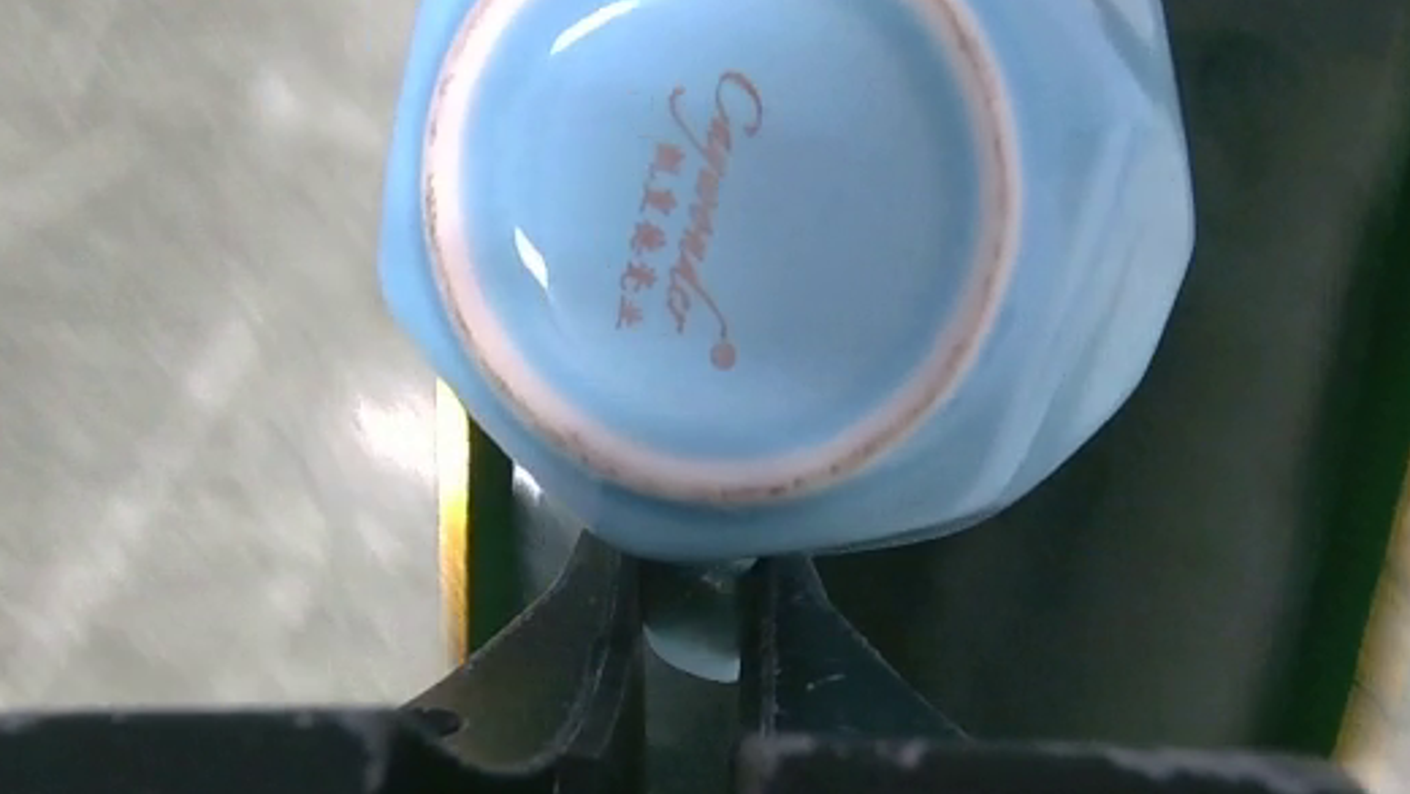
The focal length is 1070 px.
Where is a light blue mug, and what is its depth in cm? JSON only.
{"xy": [790, 207], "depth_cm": 8.5}
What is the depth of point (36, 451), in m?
0.209
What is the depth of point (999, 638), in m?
0.224
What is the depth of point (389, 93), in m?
0.193
